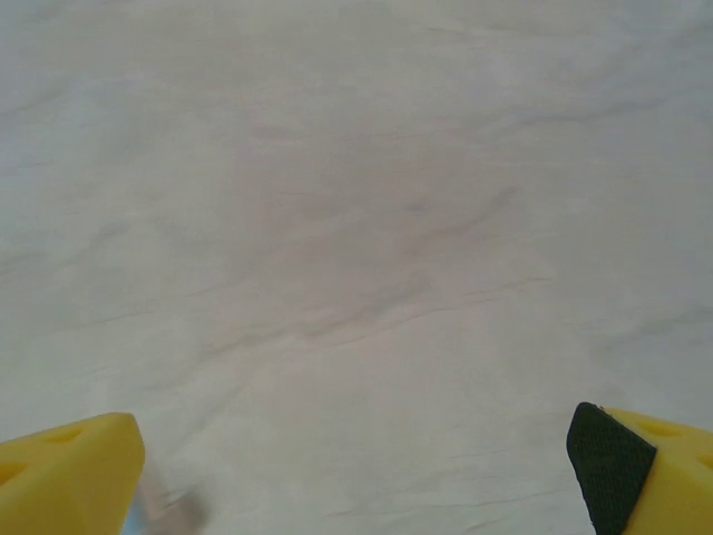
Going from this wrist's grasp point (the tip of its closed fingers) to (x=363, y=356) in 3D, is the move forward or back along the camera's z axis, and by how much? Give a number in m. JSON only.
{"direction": "forward", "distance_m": 0.183}

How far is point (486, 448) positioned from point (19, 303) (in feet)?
1.02

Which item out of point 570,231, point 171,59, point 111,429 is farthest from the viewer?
point 171,59

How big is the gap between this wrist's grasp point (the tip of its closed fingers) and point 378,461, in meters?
0.18

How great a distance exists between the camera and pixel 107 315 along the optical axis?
11.05 inches

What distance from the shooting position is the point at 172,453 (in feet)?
0.84

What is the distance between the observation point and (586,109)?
1.109 ft

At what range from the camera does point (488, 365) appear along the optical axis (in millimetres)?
276

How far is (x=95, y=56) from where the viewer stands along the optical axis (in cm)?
34.5

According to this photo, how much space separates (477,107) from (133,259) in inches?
10.81

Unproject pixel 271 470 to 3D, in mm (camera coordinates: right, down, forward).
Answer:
(-47, 118, 255)

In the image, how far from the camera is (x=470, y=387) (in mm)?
272

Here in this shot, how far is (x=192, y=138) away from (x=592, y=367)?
1.042ft

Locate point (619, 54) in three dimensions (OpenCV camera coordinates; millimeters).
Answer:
(221, -176, 356)

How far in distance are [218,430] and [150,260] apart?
121mm

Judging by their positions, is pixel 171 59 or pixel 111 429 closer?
pixel 111 429

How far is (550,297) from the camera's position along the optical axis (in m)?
0.29

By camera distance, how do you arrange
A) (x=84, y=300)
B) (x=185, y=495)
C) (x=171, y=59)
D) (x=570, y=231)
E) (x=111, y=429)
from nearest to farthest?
(x=111, y=429)
(x=185, y=495)
(x=84, y=300)
(x=570, y=231)
(x=171, y=59)

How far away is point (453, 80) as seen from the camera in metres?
0.34

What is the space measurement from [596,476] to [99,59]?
0.41m

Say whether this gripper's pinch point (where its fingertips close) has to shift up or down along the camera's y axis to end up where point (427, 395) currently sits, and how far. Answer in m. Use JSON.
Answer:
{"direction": "down", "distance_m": 0.043}

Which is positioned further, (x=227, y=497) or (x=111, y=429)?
(x=227, y=497)

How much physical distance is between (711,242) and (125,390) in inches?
15.94

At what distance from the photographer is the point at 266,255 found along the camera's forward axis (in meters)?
0.30

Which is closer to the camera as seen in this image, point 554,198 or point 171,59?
point 554,198

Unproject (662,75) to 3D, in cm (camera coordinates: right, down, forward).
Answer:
(25.1, -15.6, 35.0)

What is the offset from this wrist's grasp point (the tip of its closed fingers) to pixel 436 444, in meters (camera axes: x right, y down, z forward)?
(0.049, 0.070, 0.168)
